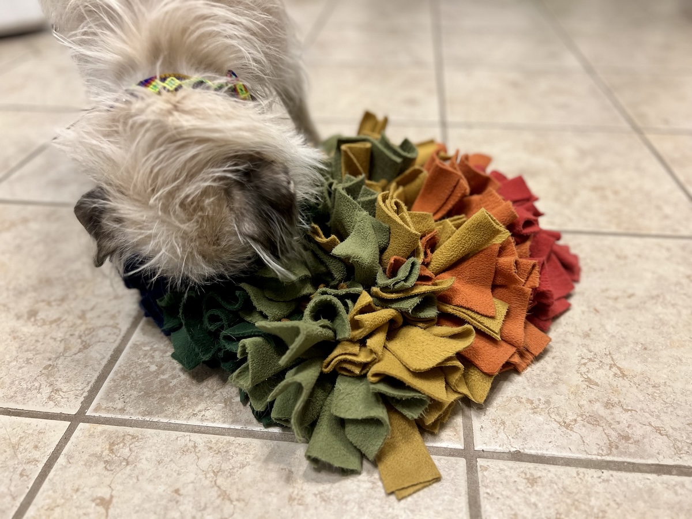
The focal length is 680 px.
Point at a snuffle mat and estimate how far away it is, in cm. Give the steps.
Pixel: (381, 307)
Edge pixels: (236, 386), (540, 213)
Size in the image = √((540 − 236)² + (386 − 213)²) = 350 px
Actual size ≈ 32.0 cm
Distance = focal length × actual size ÷ size in the image = 680 × 32.0 ÷ 350 = 62.2 cm
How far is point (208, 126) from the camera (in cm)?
53.9
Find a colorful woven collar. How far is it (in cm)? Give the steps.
Pixel: (195, 83)
Edge pixels: (137, 83), (246, 89)
Size in the image = √((246 − 137)² + (89 − 83)²) = 109 px
Actual size ≈ 9.4 cm
Distance = focal length × actual size ÷ size in the image = 680 × 9.4 ÷ 109 = 58.6 cm
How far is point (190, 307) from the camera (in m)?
0.64
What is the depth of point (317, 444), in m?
0.55
